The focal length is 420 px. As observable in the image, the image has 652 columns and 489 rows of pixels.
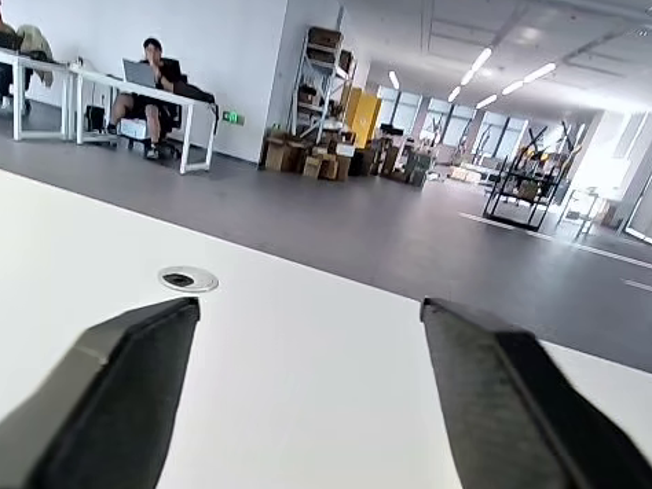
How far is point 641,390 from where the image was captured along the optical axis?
0.395m

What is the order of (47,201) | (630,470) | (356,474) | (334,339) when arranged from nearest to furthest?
(630,470), (356,474), (334,339), (47,201)

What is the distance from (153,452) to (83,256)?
0.387 metres

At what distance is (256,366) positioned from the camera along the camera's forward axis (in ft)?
0.976

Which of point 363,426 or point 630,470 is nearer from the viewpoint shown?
point 630,470

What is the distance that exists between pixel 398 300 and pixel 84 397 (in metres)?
0.440

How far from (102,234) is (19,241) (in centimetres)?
7.9

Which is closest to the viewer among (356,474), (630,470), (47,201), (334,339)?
(630,470)

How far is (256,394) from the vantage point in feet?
0.872

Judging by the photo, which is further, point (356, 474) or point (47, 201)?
point (47, 201)

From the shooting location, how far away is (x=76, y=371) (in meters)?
0.061

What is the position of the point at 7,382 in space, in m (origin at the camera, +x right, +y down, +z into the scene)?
(-0.181, 0.078, 0.226)

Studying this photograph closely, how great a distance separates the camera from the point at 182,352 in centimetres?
9.2

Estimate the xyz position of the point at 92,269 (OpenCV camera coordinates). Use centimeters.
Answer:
(-21.5, 2.4, 37.9)

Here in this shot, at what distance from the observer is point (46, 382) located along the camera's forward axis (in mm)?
60

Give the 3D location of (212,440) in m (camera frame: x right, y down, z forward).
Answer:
(-0.063, 0.108, 0.221)

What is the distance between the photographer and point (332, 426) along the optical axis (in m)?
0.256

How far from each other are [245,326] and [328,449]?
0.466 feet

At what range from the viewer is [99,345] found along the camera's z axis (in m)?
0.066

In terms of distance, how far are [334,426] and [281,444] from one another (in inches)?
1.60

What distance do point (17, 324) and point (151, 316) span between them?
27.0cm

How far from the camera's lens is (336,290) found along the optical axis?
1.519 ft
